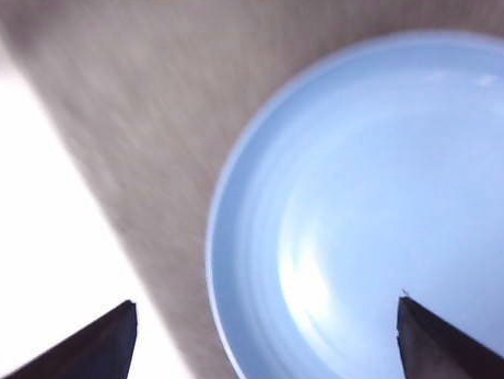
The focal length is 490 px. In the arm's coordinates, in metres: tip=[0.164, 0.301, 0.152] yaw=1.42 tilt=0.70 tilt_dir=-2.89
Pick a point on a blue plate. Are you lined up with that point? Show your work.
Blue plate: pixel (429, 165)
Spot straight below the gripper: (346, 322)
Error right in the image ≈ 0.043 m
Error up in the image ≈ 0.072 m
Image right, in the arm's axes = (cos(yaw), sin(yaw)) = (cos(1.42), sin(1.42)) = (0.150, 0.989)
Image up, in the arm's axes = (-sin(yaw), cos(yaw)) = (-0.989, 0.150)
Move = error right × image right + error up × image up = 0.043 × (0.150, 0.989) + 0.072 × (-0.989, 0.150) = (-0.065, 0.053) m
Target = tip + move = (0.164, 0.301) + (-0.065, 0.053) = (0.099, 0.354) m
Length of the move = √((-0.065)² + 0.053²) = 0.084 m
Lined up (within 0.02 m)? 0.084 ≥ 0.02, so no
